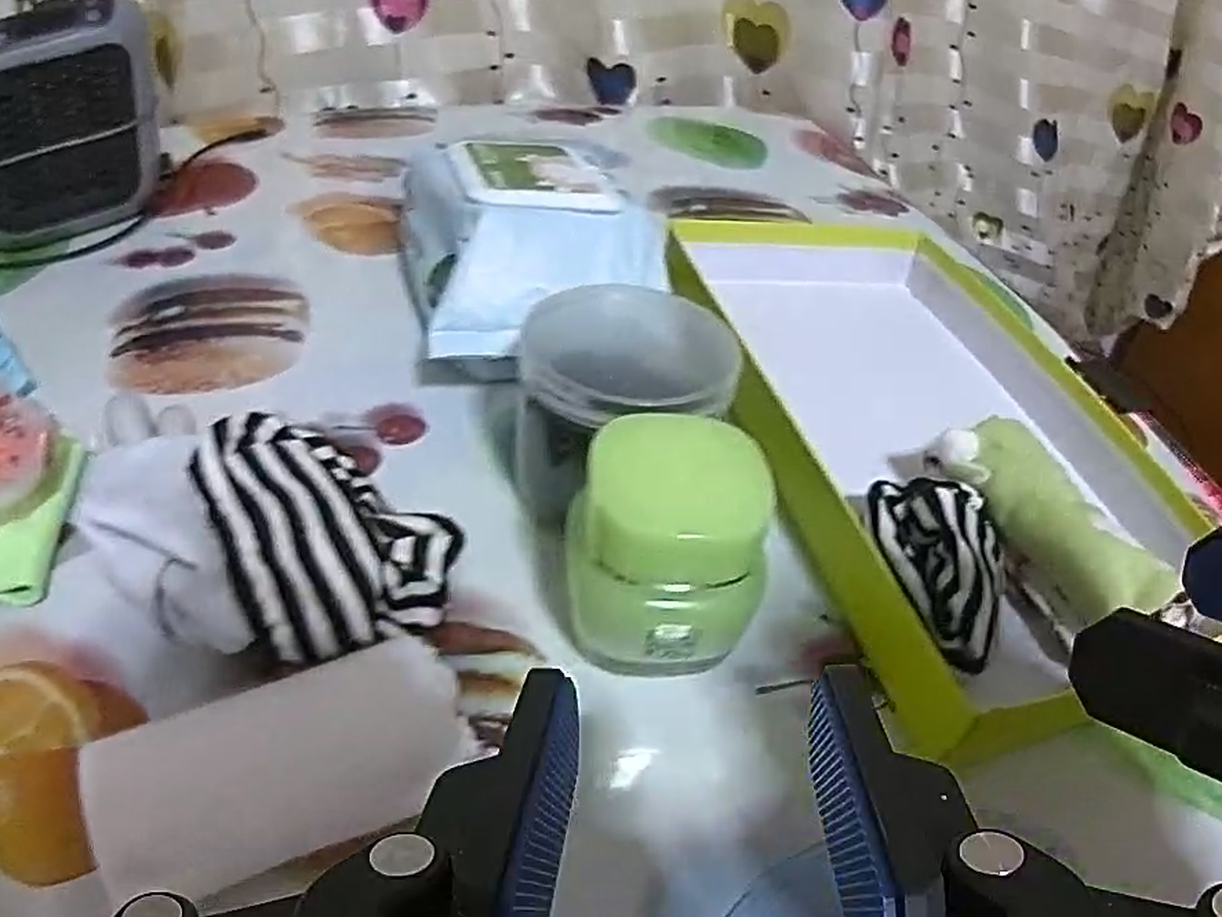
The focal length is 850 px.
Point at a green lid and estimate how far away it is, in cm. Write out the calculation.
Location: (677, 497)
Edges: (585, 493), (773, 506)
Apparent size = sqrt((773 - 585)^2 + (506 - 493)^2) = 188 px
Physical size ≈ 4.8 cm
Distance = focal length * physical size / apparent size = 850 * 4.8 / 188 = 21.7 cm
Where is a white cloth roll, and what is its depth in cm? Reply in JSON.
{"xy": [195, 801], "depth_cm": 16.0}
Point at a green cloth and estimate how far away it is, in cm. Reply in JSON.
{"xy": [3, 559], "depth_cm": 20.6}
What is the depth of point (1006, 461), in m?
0.285
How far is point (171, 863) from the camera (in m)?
0.151
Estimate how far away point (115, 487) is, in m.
0.191
